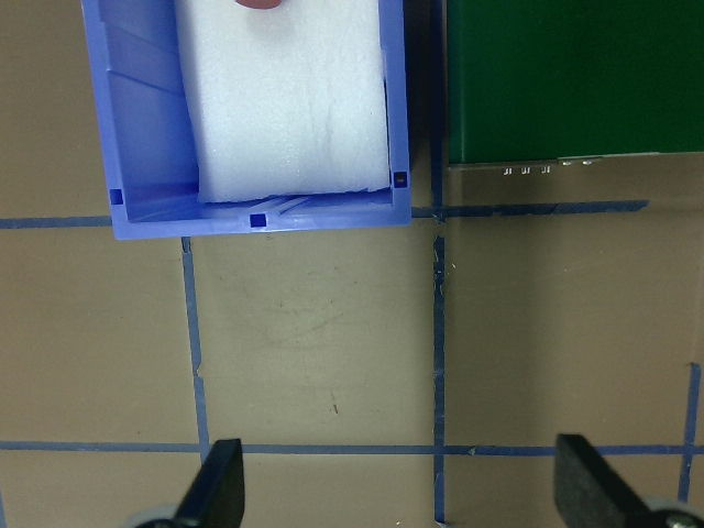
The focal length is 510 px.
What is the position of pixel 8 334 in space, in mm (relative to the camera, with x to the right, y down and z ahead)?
(-355, 71, 520)

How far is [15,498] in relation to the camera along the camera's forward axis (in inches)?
21.90

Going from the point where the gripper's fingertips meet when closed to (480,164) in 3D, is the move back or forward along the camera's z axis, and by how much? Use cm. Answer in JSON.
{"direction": "forward", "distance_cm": 22.6}

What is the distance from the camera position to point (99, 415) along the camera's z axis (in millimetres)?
530

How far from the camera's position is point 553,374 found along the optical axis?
488 mm

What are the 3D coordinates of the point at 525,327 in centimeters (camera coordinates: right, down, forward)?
(16.0, 5.8, 48.1)

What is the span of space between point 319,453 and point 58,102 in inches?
16.54

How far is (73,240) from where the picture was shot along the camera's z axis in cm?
49.6

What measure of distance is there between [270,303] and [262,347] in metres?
0.046

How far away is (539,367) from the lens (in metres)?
0.487

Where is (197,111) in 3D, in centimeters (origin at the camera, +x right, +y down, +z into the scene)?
(-13.3, -13.1, 43.2)

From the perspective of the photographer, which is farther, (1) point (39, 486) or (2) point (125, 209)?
(1) point (39, 486)

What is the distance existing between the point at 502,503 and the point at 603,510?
0.452 meters

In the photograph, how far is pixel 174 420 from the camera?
1.723 feet

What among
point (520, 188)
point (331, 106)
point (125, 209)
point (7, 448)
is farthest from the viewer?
point (7, 448)

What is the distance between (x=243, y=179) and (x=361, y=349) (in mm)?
194

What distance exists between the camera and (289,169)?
437mm

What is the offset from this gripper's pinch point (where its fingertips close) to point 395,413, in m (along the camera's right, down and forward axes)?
(0.028, 0.089, 0.346)

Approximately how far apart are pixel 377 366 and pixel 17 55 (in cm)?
44.4

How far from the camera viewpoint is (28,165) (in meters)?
0.485

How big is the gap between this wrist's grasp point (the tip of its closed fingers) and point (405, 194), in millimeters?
198

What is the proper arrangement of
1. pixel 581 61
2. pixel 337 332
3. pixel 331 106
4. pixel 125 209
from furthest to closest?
pixel 337 332
pixel 331 106
pixel 581 61
pixel 125 209

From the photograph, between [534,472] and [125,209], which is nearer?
[125,209]

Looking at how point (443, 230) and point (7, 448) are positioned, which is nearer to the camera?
point (443, 230)

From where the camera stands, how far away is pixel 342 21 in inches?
16.24

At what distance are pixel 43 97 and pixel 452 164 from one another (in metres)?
0.381

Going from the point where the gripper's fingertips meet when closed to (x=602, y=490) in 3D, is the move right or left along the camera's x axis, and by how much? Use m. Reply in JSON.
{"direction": "right", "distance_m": 0.043}
